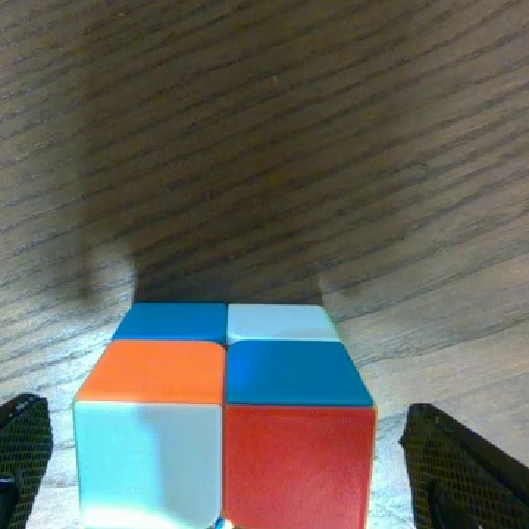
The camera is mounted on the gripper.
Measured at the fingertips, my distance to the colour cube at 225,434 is 2.2 centimeters.
